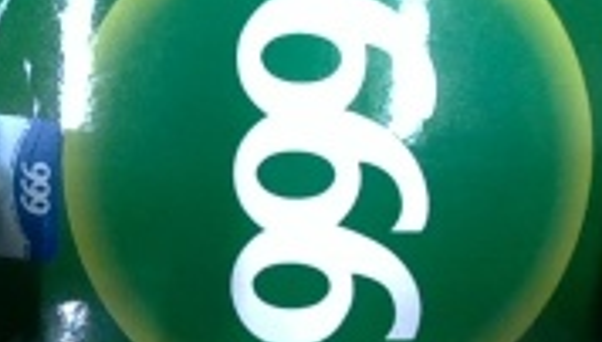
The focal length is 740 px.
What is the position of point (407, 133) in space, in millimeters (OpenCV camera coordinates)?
(10, -4, 75)

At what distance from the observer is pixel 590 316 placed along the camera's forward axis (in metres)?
0.084

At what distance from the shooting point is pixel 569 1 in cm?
7.4

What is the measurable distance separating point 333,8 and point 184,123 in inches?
0.73

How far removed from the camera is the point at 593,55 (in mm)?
76

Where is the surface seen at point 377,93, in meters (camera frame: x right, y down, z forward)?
(0.007, -0.008, 0.073)

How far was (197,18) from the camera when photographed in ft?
0.230

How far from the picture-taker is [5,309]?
0.077 metres

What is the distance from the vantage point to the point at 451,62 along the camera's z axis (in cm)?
7.4

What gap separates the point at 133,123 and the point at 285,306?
0.025 m

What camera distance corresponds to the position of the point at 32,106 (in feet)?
0.235

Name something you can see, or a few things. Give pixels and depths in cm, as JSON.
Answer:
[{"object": "green box", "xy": [329, 137], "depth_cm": 7.4}]

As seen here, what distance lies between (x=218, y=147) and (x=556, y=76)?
0.035 m

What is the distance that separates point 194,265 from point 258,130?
0.051 ft

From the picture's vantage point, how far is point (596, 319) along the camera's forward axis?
0.277 ft
